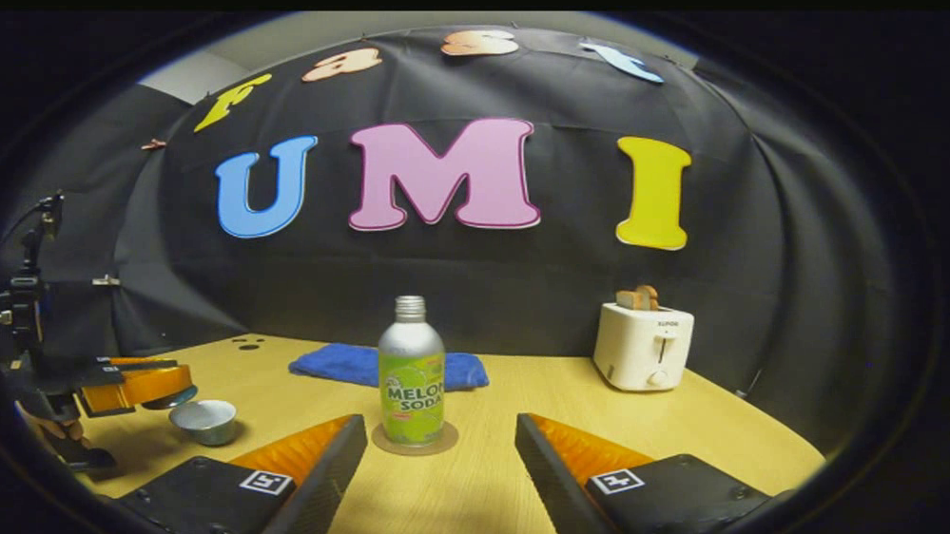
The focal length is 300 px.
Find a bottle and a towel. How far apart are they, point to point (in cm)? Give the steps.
Bottle: pixel (412, 346), depth ≈ 27.4 cm
Towel: pixel (339, 362), depth ≈ 54.5 cm
Offset in the image plane ≈ 18.2 cm
Depth offset = 54.5 − 27.4 = 27.1 cm
Distance = √(offset in the image plane² + depth offset²) = √(18.2² + 27.1²) = 32.6 cm
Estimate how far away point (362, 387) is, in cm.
49.1
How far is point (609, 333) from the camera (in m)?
0.520
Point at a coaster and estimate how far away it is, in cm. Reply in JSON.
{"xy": [445, 443], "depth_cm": 32.3}
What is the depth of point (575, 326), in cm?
60.9
